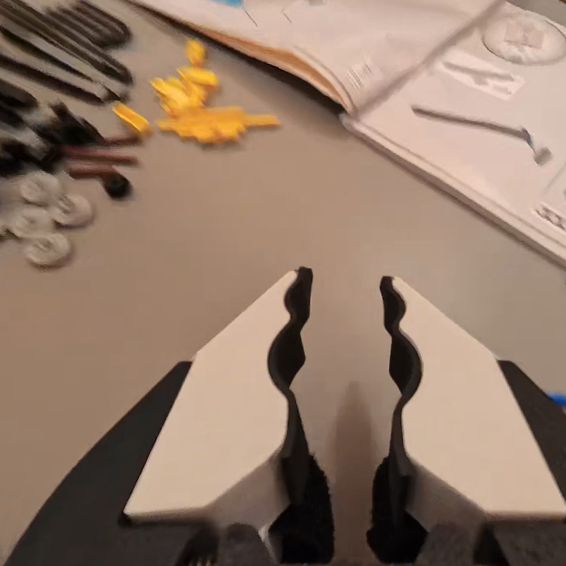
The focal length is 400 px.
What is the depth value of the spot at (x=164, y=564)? 5.7 centimeters
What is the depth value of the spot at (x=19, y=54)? 30.8 centimeters
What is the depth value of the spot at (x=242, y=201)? 23.7 centimeters
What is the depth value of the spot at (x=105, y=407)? 18.3 centimeters
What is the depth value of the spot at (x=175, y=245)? 22.6 centimeters
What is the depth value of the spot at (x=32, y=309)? 21.3 centimeters
